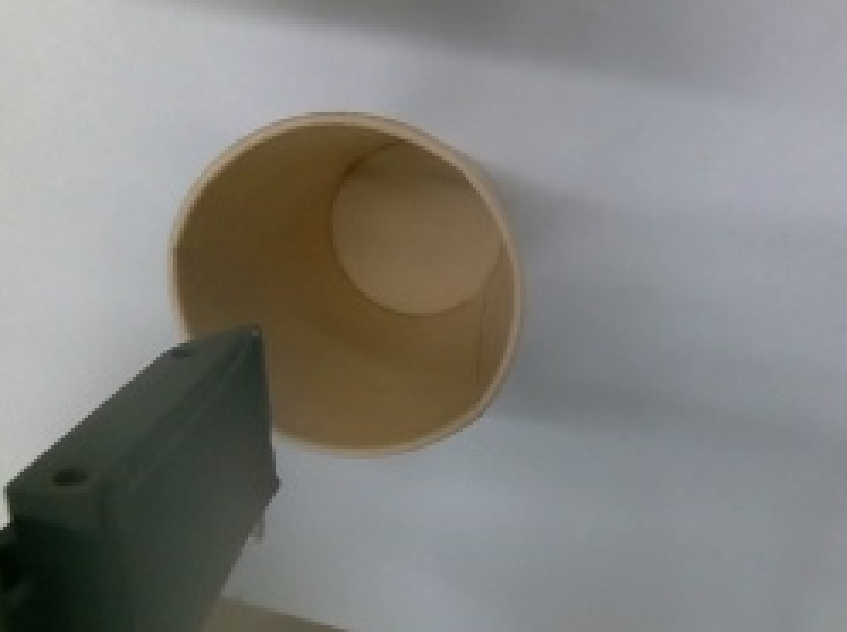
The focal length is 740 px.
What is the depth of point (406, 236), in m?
0.224
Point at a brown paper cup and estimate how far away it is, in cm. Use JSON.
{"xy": [345, 246], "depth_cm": 22.6}
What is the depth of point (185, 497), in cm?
7.4
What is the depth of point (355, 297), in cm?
22.4
